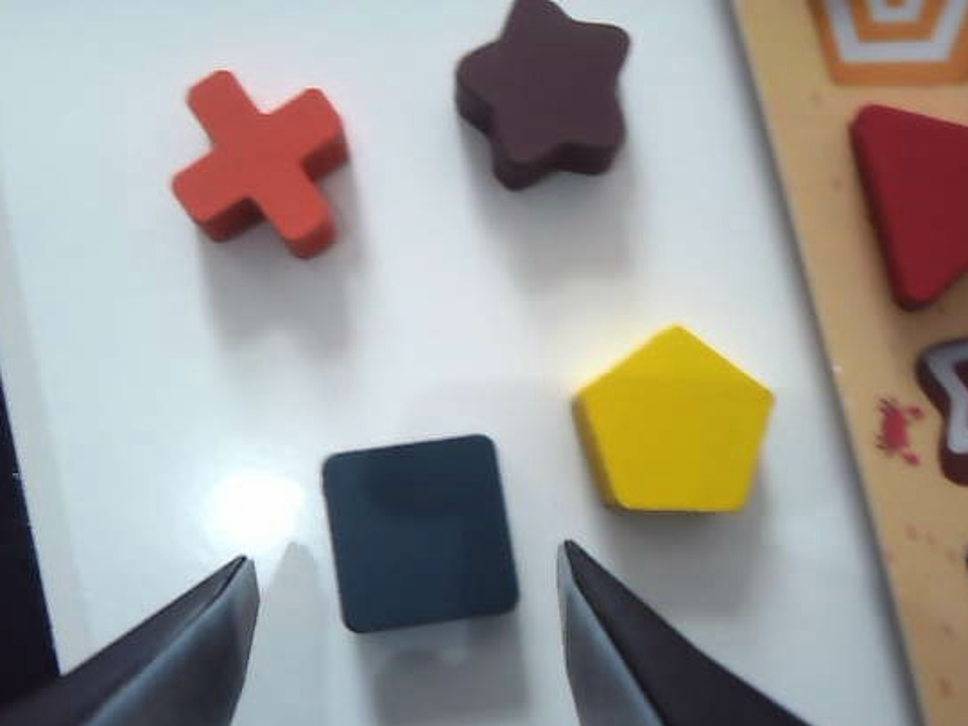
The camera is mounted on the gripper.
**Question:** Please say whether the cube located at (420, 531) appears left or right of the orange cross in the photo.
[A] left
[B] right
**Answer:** [B]

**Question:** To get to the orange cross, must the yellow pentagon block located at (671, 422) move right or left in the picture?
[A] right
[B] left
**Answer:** [B]

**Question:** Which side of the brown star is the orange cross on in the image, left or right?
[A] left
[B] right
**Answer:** [A]

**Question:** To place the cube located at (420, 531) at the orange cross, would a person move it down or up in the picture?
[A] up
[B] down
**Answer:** [A]

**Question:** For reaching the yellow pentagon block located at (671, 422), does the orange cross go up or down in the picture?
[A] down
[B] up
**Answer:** [A]

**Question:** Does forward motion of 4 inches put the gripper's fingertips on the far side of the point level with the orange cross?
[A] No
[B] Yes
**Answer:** [B]

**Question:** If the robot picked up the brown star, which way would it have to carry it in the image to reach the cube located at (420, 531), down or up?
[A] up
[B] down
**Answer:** [B]

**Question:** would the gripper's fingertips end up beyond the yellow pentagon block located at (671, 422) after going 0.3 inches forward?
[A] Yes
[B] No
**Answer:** [B]

